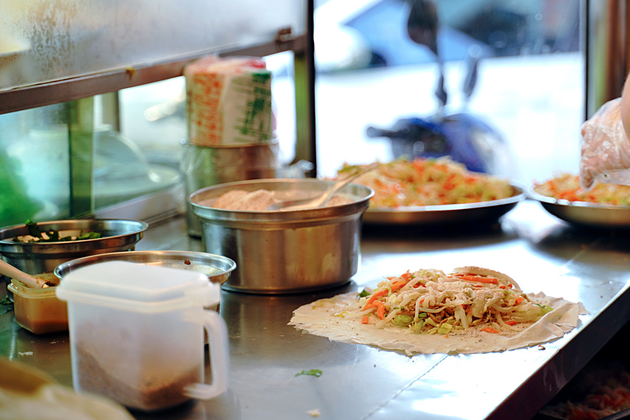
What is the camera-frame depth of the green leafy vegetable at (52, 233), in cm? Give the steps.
Edges: (16, 237), (101, 237)
Actual size parallel to the image plane ≈ 10.5 cm
Size in the image = 101 - 16 = 85 px
Focal length ≈ 1930 px
Distance = focal length × actual size / size in the image = 1930 × 10.5 / 85 = 238.4 cm
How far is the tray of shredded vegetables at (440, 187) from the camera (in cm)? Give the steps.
Edges: (370, 199), (523, 199)
Actual size parallel to the image plane ≈ 22.4 cm
Size in the image = 523 - 370 = 153 px
Distance = focal length × actual size / size in the image = 1930 × 22.4 / 153 = 282.6 cm
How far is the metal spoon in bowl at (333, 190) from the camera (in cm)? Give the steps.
Edges: (268, 210), (379, 164)
Actual size parallel to the image plane ≈ 15.4 cm
Size in the image = √((379 - 268)² + (210 - 164)²) = 120 px
Distance = focal length × actual size / size in the image = 1930 × 15.4 / 120 = 247.7 cm
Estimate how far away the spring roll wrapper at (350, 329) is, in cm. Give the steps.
Edges: (288, 323), (578, 323)
Actual size parallel to the image plane ≈ 34.4 cm
Size in the image = 578 - 288 = 290 px
Distance = focal length × actual size / size in the image = 1930 × 34.4 / 290 = 228.9 cm
